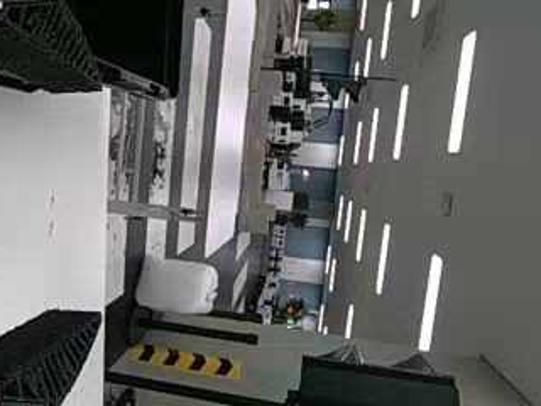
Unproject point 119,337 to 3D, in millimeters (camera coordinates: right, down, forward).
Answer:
(-1000, 890, 2341)

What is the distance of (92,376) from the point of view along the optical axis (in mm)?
597

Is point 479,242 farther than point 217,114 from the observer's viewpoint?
Yes

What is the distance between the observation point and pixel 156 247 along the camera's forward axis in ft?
9.290

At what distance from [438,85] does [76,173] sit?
17.405ft

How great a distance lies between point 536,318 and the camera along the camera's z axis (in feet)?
8.395

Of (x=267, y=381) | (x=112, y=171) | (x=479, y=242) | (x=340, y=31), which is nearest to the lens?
(x=112, y=171)

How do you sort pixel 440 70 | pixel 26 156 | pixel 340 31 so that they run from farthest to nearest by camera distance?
pixel 340 31, pixel 440 70, pixel 26 156

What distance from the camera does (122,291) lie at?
2325mm

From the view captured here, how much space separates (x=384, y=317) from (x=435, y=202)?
250.1cm

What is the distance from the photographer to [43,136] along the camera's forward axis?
42.1 cm

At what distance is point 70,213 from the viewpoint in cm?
49.0

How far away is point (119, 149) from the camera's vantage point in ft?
6.691

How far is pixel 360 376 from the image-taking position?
1782 mm

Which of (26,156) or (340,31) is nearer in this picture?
(26,156)

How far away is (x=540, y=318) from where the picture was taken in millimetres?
2522

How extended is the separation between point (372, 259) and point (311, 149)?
19.195ft

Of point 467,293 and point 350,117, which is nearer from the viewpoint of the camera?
point 467,293

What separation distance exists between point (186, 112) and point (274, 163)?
636.0 centimetres

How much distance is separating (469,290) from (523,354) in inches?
35.06

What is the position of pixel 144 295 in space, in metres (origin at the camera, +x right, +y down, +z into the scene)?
(-0.874, 0.639, 2.473)

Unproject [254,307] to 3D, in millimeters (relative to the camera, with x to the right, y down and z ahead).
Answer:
(-484, 2992, 10551)

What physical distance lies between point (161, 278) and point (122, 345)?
1.703ft
